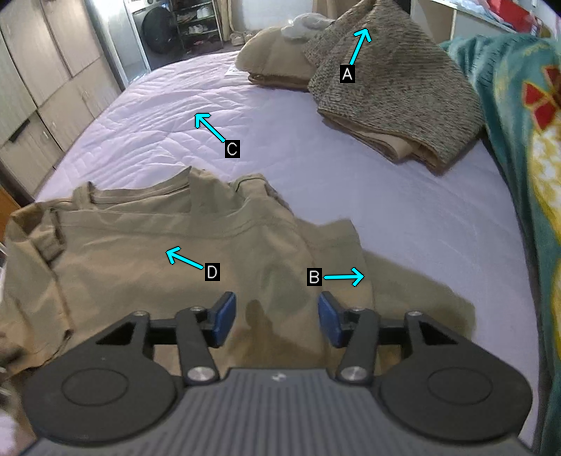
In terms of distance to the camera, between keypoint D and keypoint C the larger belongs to keypoint C.
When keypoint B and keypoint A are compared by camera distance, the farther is keypoint A.
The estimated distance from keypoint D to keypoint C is 24 centimetres.
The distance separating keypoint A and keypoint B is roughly 29 centimetres.
